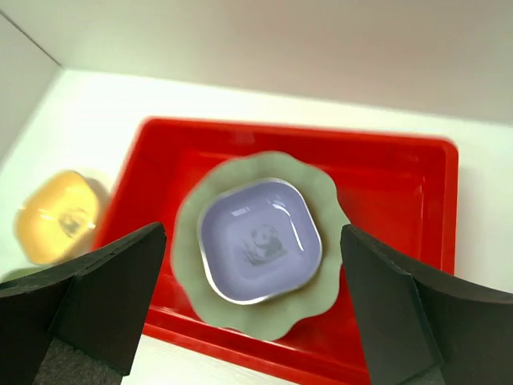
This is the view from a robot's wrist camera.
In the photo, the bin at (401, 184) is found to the right of the gripper.
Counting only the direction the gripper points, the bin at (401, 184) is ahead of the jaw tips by 7.9 in.
